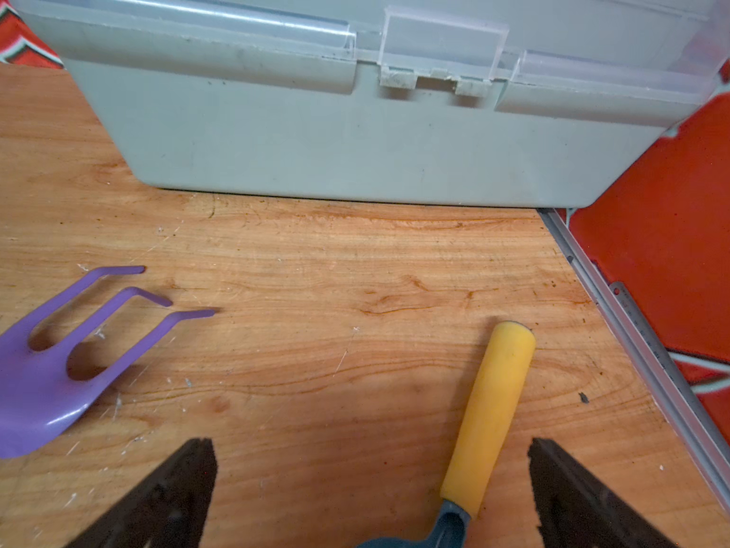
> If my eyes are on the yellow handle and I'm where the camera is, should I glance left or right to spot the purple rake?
left
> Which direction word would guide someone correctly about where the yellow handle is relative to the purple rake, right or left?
right
